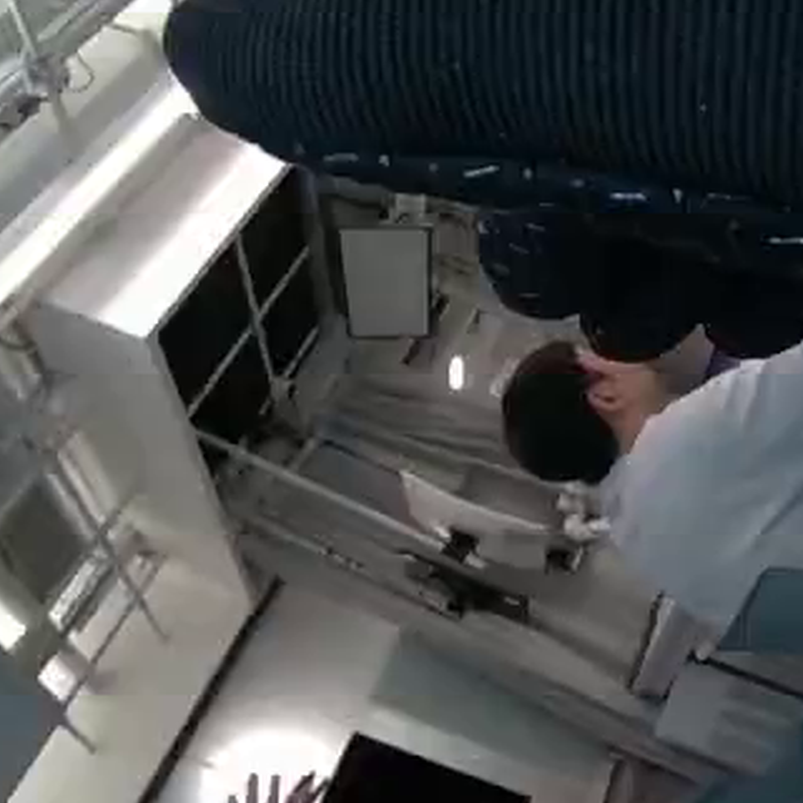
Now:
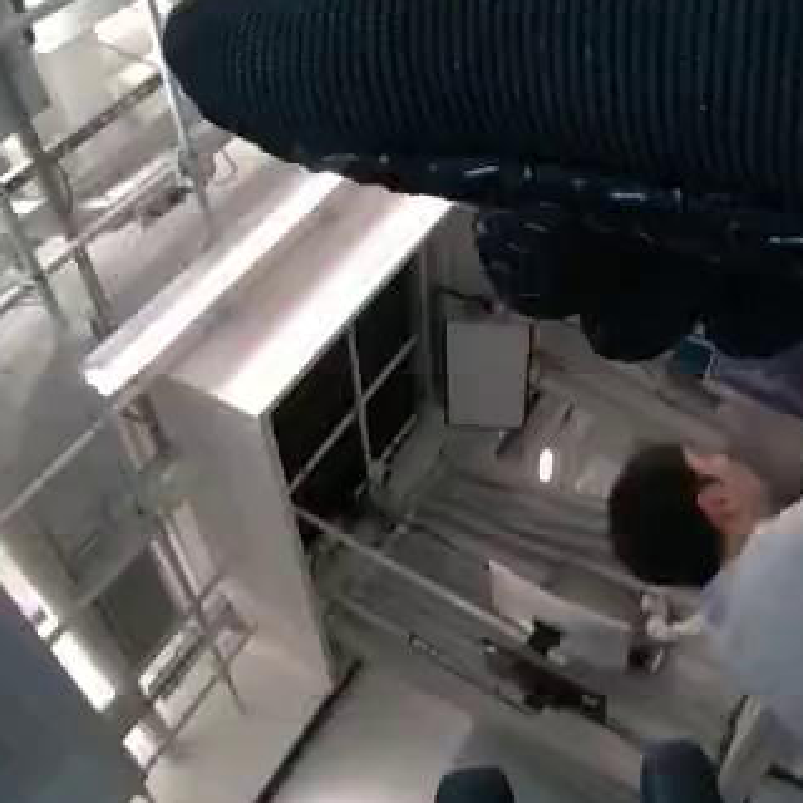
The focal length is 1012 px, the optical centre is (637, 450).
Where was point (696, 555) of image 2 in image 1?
[590, 451]
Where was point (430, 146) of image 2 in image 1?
on the gripper
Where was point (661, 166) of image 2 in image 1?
on the gripper
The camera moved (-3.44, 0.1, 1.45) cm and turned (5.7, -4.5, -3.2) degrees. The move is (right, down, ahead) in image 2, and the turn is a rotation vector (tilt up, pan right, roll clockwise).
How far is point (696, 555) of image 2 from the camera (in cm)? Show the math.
Match in image 1: (590, 451)
Lens distortion: small
With the camera's turn undone = (590, 451) rotated by (-5.7, 4.5, 3.2) degrees = (667, 552)
Shift in x = 667 − 696 = -29 px
Pixels from centre = 667 − 637 = 30 px
Depth = (focal length × move right − pixels from centre × move ahead) ÷ shift = (1012 × (-3.44) − 30 × 1.45) ÷ (-29) = (-3481.28 − 43.5) ÷ (-29) = -3524.78 ÷ (-29) = 121.5 cm
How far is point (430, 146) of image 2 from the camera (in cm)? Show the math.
Match in image 1: it moves with the camera, so can't triangulate
Depth ≈ 9.3 cm
